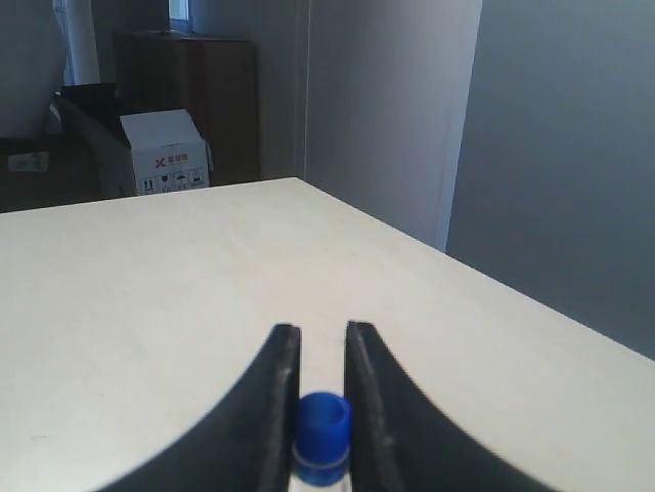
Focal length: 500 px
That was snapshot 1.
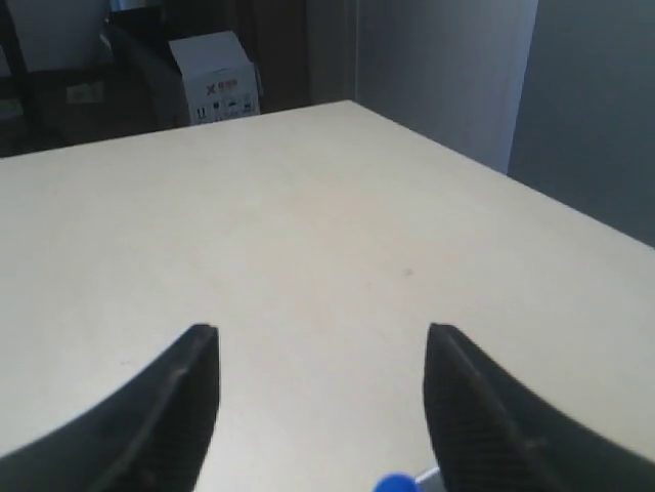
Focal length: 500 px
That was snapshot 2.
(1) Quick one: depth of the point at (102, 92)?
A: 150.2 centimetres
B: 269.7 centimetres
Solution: A
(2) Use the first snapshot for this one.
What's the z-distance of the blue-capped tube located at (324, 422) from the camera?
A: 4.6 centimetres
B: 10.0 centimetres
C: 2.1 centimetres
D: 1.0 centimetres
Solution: B
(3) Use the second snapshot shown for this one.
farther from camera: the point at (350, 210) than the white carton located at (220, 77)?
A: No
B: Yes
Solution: A
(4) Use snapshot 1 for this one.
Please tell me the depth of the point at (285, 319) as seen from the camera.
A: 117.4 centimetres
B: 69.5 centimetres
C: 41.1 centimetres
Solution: C
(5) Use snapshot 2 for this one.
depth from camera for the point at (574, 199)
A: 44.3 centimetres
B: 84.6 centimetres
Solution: B
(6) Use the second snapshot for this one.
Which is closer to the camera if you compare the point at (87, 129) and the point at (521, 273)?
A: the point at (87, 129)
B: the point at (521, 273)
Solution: B
